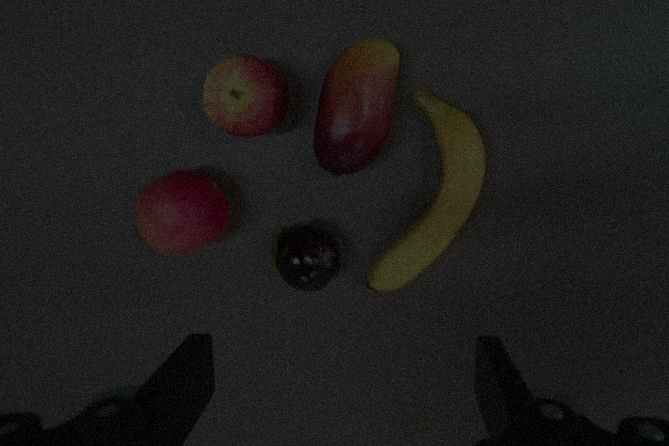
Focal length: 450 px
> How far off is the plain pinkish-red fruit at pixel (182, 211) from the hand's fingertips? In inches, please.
~10.5 in
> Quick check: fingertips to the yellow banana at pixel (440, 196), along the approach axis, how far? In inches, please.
~9.4 in
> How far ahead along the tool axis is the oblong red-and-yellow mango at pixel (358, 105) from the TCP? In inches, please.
~8.4 in
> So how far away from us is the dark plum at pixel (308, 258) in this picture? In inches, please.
~15.5 in
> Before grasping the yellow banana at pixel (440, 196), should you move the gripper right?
yes
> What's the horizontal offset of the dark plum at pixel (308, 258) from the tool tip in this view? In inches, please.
left 1.8 in
